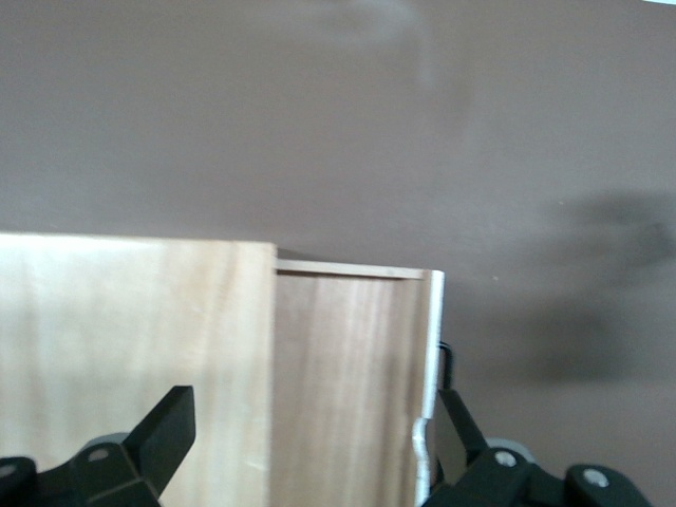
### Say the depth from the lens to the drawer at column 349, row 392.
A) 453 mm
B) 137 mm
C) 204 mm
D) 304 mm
A

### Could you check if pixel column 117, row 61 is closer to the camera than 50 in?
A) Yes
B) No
A

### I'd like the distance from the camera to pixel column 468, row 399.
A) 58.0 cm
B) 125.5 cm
A

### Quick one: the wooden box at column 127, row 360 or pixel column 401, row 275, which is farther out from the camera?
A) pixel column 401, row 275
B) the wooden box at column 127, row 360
A

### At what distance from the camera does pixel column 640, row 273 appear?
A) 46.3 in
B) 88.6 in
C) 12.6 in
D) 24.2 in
D

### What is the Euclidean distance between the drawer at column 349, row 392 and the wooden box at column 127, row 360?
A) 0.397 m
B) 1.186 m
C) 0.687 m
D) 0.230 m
D

